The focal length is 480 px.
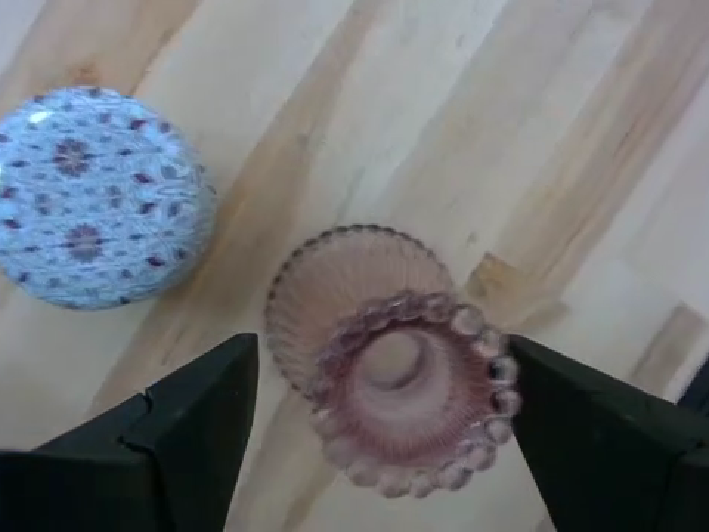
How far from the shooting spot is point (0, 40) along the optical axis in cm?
15.6

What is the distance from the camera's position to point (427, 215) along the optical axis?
0.176 metres

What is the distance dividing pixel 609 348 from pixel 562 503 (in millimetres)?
122

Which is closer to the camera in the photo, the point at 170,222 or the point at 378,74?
the point at 170,222

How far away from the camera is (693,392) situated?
0.631ft

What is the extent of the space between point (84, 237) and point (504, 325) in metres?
0.144

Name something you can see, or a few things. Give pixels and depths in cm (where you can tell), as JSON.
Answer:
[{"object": "pink ribbed glass holder", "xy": [390, 364]}, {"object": "round lavender patterned tin", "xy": [90, 195], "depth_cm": 12.5}]

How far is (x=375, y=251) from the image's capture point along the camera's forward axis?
0.525 feet

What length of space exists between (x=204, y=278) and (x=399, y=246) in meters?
0.070

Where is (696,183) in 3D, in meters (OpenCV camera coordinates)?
(0.130, -0.031, 0.185)

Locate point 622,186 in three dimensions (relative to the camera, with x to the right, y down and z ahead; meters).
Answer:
(0.100, -0.030, 0.182)

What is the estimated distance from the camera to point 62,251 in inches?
4.98

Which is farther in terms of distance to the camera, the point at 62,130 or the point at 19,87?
the point at 19,87

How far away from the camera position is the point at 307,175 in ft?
0.559

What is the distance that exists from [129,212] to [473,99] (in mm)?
123

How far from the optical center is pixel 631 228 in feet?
0.604

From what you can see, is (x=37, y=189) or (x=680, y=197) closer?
(x=37, y=189)

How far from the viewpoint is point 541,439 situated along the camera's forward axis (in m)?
0.089
